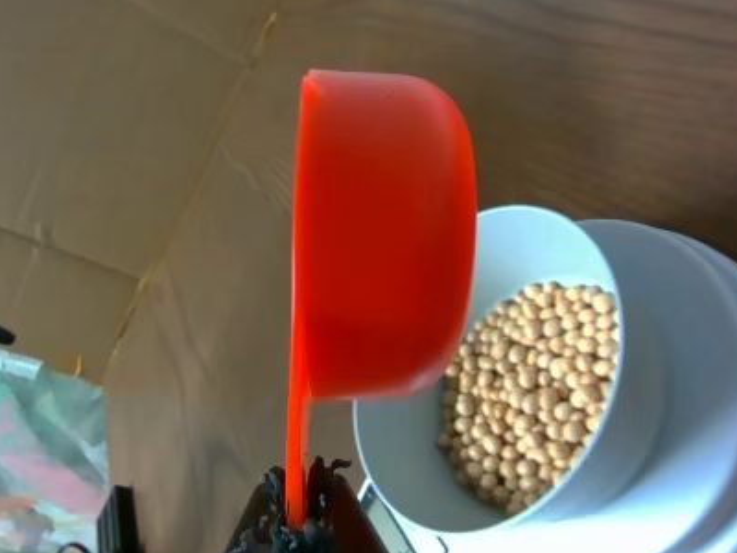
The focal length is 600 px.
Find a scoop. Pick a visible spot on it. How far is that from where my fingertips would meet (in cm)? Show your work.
Where the fingertips would meet: pixel (284, 531), depth ≈ 9.5 cm
Scoop: pixel (384, 249), depth ≈ 9.3 cm
Ahead = object depth − fingertip depth = 9.3 − 9.5 = -0.2 cm
Right of the fingertips ≈ 1.6 cm
Down from the fingertips ≈ -4.4 cm
Straight-line distance = √(ahead² + right² + down²) = √((-0.2)² + 1.6² + (-4.4)²) = 4.7 cm
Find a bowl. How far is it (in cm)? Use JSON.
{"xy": [535, 249], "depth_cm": 22.2}
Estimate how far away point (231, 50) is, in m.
0.892
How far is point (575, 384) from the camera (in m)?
0.212
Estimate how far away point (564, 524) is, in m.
0.214
